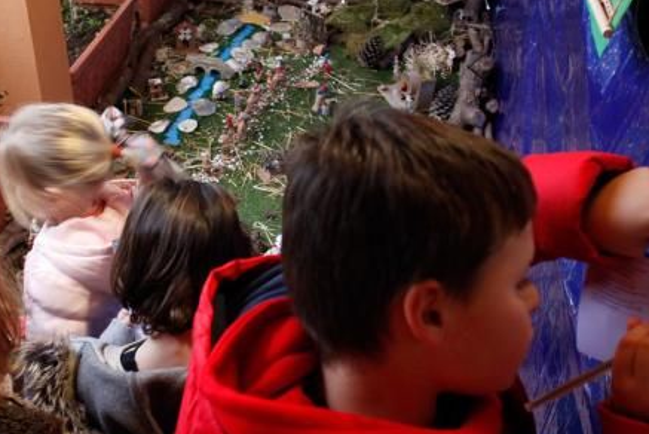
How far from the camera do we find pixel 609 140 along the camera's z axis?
6.04 ft

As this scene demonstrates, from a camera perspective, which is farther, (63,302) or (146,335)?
(63,302)

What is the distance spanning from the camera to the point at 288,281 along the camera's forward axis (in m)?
0.97

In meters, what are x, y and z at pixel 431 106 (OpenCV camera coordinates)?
(0.55, -0.59, 4.42)

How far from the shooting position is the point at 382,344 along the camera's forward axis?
37.2 inches

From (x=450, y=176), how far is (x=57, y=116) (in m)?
1.62

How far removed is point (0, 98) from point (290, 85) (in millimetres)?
1810

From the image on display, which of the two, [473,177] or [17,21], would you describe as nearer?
[473,177]

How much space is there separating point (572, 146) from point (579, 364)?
2.76 ft

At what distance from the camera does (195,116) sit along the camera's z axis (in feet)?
14.9

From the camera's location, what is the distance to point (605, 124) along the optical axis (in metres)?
1.90

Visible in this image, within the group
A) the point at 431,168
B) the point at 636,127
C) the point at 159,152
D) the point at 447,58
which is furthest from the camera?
the point at 447,58

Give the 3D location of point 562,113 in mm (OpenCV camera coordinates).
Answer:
(698, -311, 2534)

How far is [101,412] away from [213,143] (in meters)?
2.79

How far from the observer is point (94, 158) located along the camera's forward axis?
221 centimetres

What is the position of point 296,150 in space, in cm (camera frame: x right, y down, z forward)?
(-4, -8, 96)

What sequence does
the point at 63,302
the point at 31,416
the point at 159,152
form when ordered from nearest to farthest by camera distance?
the point at 31,416 → the point at 63,302 → the point at 159,152

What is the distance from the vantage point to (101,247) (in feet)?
7.25

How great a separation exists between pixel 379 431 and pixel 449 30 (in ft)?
14.7

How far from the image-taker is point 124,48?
486cm

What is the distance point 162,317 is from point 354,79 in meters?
3.57

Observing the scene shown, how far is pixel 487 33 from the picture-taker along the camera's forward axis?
4626mm

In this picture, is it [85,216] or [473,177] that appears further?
[85,216]
